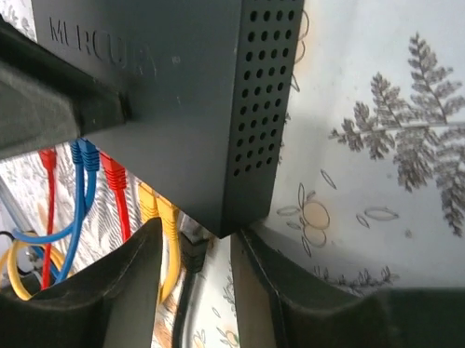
- From the fingertips, how far forward (along the gripper axis) is the switch at (181, 63)?
(A) 3.2 centimetres
(B) 1.8 centimetres
(C) 5.5 centimetres
- B
- How far are the fingers' ends from the plug at (196, 263)?
(A) 11.5 centimetres
(B) 5.7 centimetres
(C) 23.2 centimetres
(D) 2.8 centimetres
- D
- Give me the side offset to the switch at (181, 63), measured from the fingertips.
- 0.4 centimetres to the left
